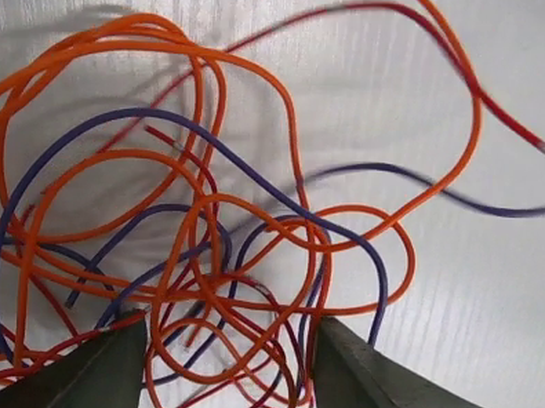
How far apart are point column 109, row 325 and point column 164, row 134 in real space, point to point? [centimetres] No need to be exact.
Close to 5 cm.
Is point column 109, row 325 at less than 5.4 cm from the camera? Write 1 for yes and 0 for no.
0
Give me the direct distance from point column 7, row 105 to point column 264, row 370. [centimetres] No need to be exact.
roughly 11 cm
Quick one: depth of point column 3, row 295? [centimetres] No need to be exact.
13 cm.
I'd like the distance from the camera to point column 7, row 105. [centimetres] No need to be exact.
11 cm.
